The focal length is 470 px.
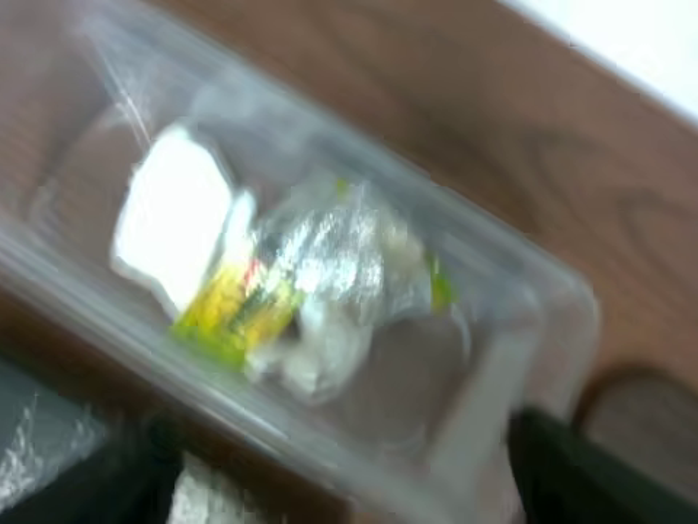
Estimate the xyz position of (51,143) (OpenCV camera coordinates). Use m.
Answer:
(-0.187, -0.075, 0.291)

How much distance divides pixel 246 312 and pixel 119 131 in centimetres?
15.1

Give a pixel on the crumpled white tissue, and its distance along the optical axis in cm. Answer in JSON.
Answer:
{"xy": [175, 219], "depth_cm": 27.2}

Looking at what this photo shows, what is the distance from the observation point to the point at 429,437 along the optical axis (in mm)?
295

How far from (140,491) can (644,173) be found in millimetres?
402

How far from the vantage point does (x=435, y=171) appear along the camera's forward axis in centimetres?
33.6

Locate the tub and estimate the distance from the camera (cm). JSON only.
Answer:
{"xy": [512, 335], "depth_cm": 27.5}

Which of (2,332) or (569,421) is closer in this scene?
(2,332)

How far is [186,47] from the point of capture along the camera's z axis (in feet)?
0.952

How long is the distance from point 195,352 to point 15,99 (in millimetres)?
194

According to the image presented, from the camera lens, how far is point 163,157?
28.5 centimetres

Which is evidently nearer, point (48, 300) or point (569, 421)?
point (48, 300)

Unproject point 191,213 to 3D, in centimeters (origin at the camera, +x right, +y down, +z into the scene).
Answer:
(-9.2, -2.8, 27.3)

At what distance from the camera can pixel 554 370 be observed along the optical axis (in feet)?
0.736

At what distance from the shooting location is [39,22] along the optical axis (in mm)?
289

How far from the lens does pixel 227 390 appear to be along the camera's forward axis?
281 millimetres

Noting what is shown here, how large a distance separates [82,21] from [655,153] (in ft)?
1.350

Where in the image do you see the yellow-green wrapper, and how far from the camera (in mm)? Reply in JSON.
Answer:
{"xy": [253, 297], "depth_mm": 267}

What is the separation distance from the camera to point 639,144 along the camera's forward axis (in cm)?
36.8

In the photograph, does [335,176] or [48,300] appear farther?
[48,300]
